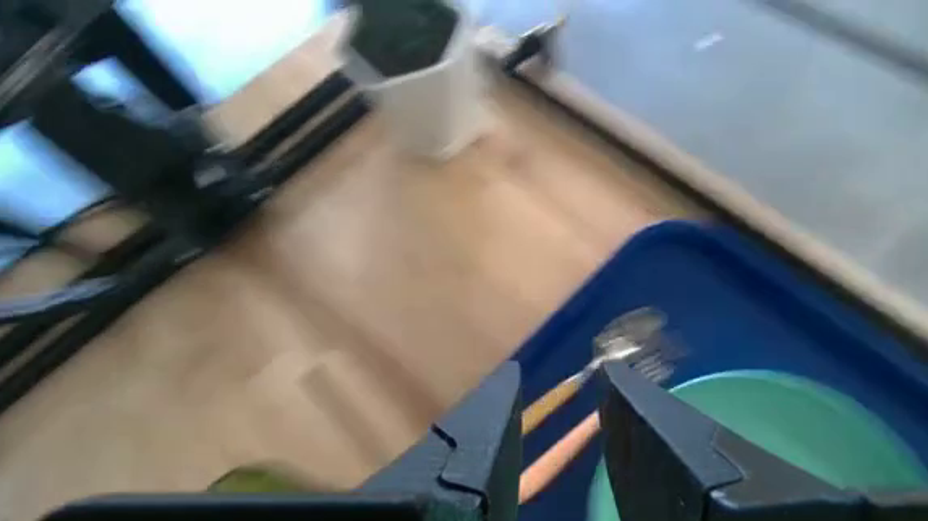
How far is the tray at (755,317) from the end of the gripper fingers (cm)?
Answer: The gap from the gripper tips to the tray is around 44.0 cm.
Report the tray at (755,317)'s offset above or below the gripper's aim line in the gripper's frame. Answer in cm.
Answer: In the tool frame, the vertical correction needed to align with the tray at (755,317) is 14.0 cm down.
